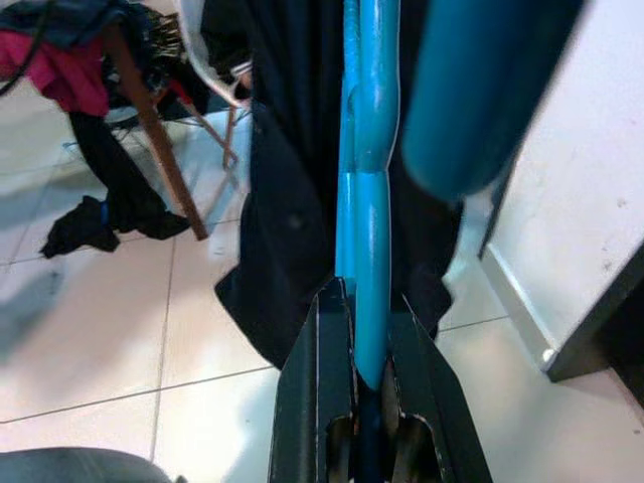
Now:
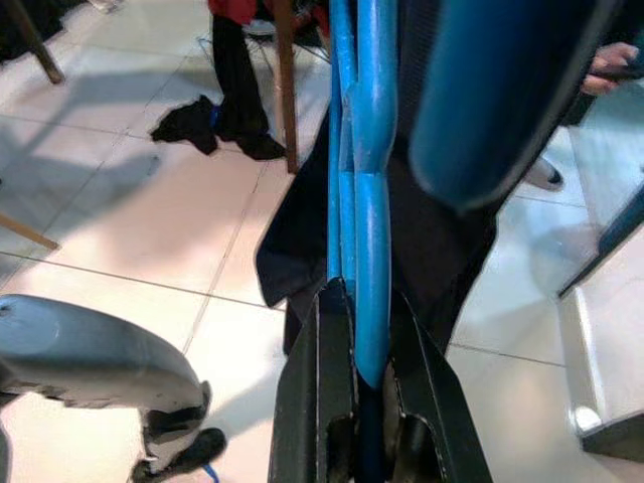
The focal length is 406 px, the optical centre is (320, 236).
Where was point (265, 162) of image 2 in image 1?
[172, 238]
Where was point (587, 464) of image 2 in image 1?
[559, 392]
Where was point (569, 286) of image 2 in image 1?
[483, 246]
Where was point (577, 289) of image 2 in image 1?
[489, 245]
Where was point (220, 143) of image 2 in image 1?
[121, 236]
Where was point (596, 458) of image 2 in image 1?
[563, 383]
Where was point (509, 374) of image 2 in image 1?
[467, 342]
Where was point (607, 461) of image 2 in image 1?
[572, 381]
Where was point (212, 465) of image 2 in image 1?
out of view
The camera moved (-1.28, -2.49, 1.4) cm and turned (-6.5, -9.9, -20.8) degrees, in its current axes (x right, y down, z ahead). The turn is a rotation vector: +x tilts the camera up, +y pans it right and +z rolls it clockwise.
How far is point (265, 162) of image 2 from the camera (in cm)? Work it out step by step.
In image 1: (172, 238)
Lens distortion: small
Corrected for the turn = (172, 238) rotated by (6.5, 9.9, 20.8) degrees = (261, 155)
Shift in y = 155 - 162 = -7 px, too small to triangulate
Estimated depth ≈ 121.9 cm
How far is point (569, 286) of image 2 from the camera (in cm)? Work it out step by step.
In image 1: (483, 246)
Lens distortion: small
Corrected for the turn = (483, 246) rotated by (6.5, 9.9, 20.8) degrees = (562, 275)
Shift in y = 275 - 286 = -11 px
Pixels from centre = 275 - 236 = 39 px
Depth = (focal length · move down - pixels from centre · move ahead) / shift = (406 · (-2.49) - 39 · 1.4) / (-11) = (-1010.94 - 54.6) / (-11) = -1065.54 / (-11) = 96.9 cm
